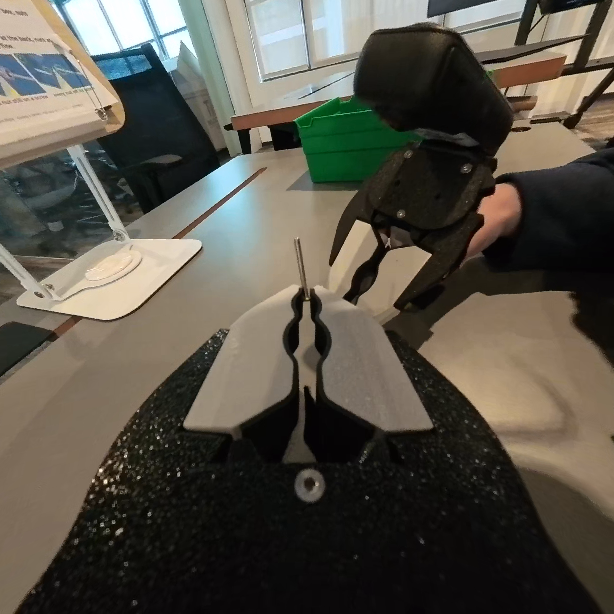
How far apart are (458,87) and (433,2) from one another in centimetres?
275.2

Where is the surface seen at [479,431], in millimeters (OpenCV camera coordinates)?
(42, 31, 63)

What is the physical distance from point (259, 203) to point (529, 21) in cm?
263.7

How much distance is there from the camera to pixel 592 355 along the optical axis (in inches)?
6.50

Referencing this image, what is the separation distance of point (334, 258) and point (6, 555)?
0.868 ft

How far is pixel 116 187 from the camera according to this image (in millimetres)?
3035

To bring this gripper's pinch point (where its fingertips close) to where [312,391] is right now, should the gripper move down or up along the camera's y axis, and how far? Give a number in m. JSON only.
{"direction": "down", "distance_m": 0.069}

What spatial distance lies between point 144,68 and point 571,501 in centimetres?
156.8

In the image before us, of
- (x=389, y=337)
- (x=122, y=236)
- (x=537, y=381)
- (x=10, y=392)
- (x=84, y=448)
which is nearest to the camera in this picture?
(x=389, y=337)

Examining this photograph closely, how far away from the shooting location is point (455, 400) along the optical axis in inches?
2.78

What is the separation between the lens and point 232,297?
0.28 m

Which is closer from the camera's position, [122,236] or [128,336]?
[128,336]

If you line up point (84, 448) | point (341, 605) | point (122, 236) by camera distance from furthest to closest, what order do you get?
point (122, 236) → point (84, 448) → point (341, 605)

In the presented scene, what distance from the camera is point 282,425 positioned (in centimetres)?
7.3

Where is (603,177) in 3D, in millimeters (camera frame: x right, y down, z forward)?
(218, -95, 189)

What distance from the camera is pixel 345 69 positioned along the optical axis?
10.476ft

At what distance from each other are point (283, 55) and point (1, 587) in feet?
15.41

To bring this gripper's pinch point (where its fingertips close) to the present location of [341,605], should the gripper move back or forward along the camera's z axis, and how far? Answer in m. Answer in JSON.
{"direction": "back", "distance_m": 0.107}

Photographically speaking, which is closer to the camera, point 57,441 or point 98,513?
point 98,513

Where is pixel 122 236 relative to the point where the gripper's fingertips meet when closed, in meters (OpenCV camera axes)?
(-0.292, -0.103, 0.263)

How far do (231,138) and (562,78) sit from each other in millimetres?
3878

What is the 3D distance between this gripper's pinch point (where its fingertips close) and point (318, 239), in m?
0.21

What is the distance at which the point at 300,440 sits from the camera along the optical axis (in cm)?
16.0

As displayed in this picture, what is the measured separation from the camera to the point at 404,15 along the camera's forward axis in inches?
109.68

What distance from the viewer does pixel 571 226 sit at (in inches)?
7.92

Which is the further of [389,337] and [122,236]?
[122,236]

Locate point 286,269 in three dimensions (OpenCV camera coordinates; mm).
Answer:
(-24, -44, 299)
